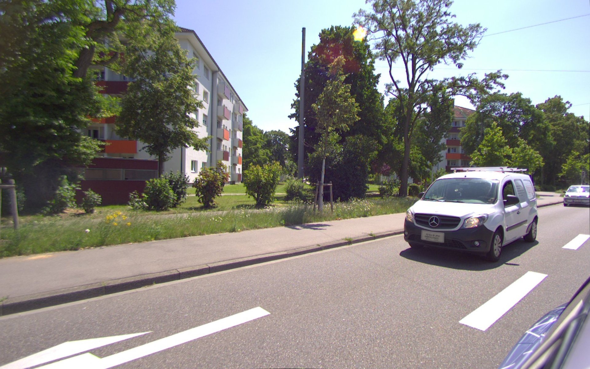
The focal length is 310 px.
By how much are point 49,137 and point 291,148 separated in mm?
17171

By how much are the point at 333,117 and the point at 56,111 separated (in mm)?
9705

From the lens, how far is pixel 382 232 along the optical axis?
8.52 metres

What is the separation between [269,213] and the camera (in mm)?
10395

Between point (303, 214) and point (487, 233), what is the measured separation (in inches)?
222

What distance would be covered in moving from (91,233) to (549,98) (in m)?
77.4

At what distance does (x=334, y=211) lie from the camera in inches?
450

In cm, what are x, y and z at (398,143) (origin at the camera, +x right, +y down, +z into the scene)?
(993, -336, 2826)

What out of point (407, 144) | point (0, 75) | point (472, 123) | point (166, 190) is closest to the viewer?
point (0, 75)

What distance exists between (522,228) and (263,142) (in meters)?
74.3

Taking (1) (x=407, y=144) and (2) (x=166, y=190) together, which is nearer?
(2) (x=166, y=190)

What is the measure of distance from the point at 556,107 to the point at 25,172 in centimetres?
7777

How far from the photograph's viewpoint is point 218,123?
1558 inches

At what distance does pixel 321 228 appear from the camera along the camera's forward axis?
8.78m

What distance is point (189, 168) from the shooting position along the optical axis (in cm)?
3015

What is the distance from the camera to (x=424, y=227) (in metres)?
6.23

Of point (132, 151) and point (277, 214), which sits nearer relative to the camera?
point (277, 214)

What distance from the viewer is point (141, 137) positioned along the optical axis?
745 inches

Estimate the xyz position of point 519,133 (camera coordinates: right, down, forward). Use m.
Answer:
(29.22, -5.89, 39.03)

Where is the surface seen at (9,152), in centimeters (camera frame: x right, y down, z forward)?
(-978, -94, 1062)

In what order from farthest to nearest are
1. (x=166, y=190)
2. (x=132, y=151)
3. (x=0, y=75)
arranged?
(x=132, y=151), (x=166, y=190), (x=0, y=75)

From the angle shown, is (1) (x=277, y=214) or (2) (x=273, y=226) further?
(1) (x=277, y=214)

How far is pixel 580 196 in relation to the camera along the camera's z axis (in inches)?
827
